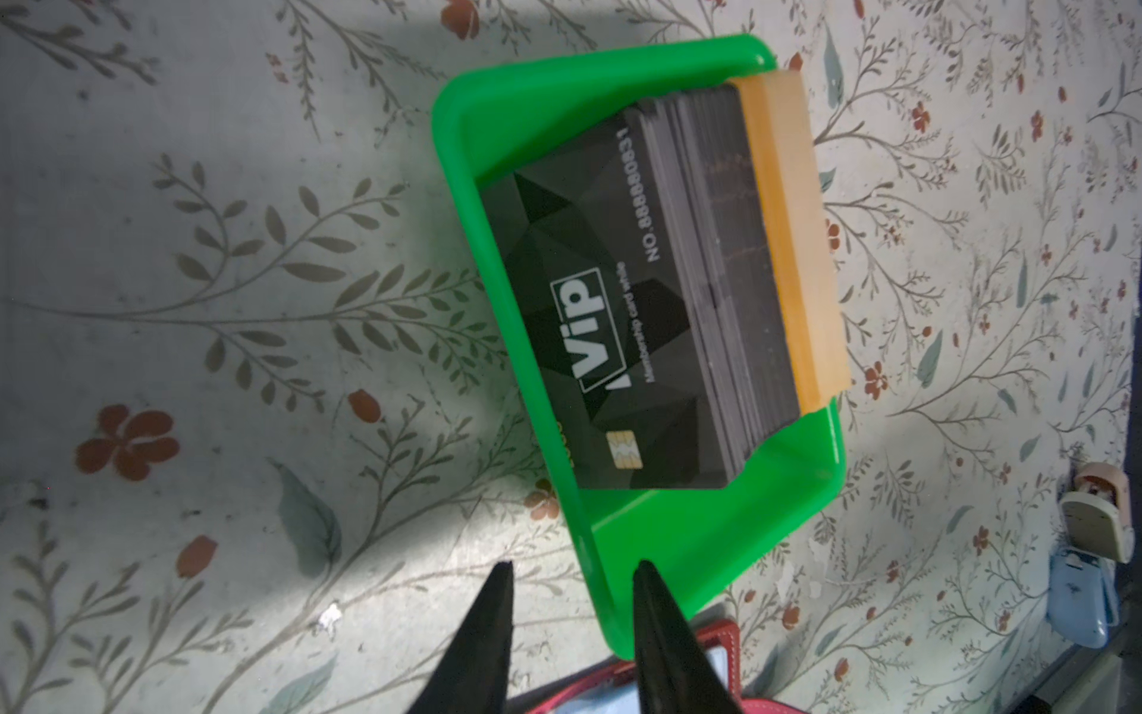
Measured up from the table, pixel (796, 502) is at 3.8 cm.
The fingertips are 3.9 cm off the table.
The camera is 12.1 cm above the table.
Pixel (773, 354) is 4.6 cm above the table.
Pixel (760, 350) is 4.6 cm above the table.
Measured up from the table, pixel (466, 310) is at 0.0 cm.
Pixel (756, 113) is 4.5 cm above the table.
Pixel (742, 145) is 4.5 cm above the table.
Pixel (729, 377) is 4.6 cm above the table.
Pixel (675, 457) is 3.9 cm above the table.
